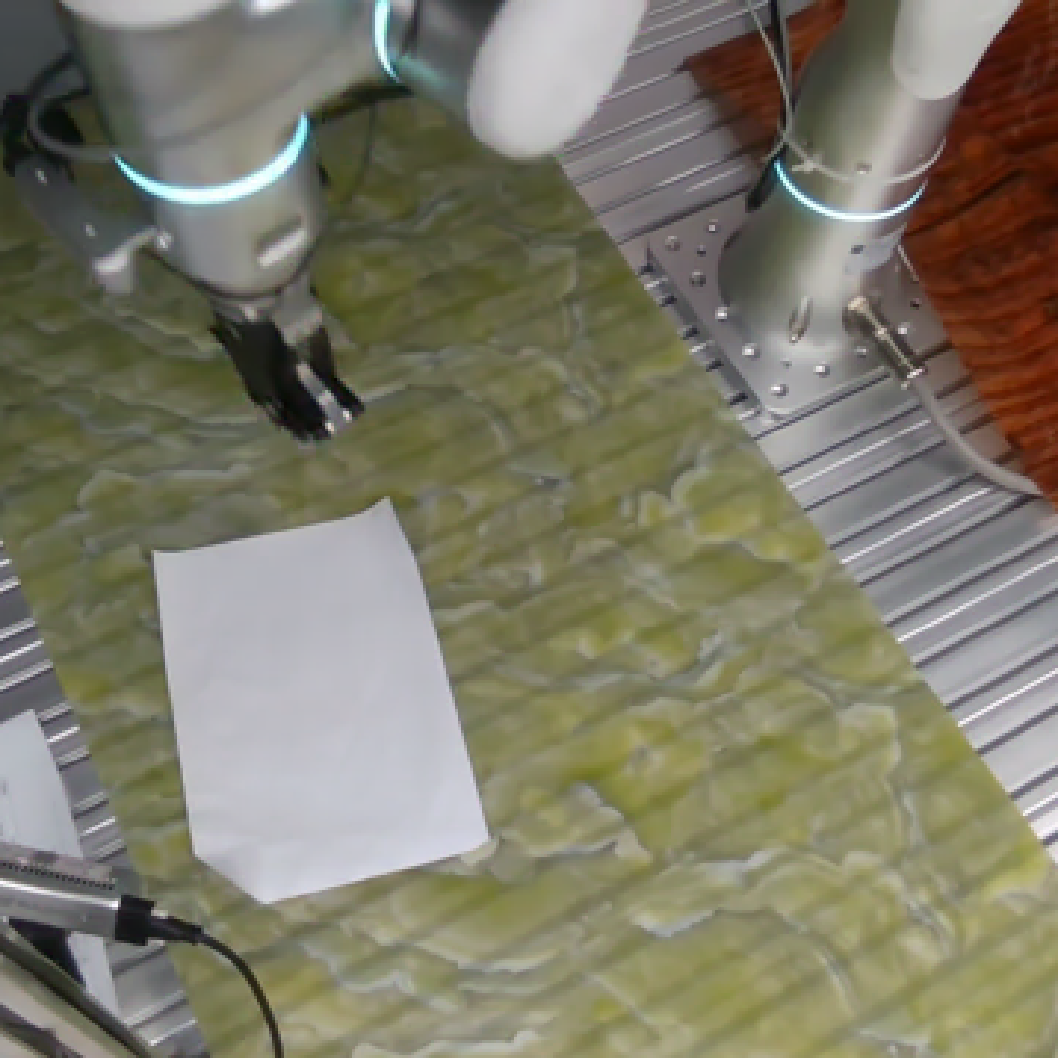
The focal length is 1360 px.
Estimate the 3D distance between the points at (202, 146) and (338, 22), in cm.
8.7
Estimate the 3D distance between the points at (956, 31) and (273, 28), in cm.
50.9
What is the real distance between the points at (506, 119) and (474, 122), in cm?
1.9
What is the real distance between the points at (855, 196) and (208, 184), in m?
0.58
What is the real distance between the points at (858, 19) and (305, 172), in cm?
44.6
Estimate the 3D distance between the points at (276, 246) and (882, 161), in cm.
51.5
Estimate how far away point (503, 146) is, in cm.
63.5
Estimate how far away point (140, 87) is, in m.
0.61
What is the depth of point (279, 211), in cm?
70.8
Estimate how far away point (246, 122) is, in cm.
64.3
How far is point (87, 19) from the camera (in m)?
0.58
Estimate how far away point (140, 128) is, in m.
0.63
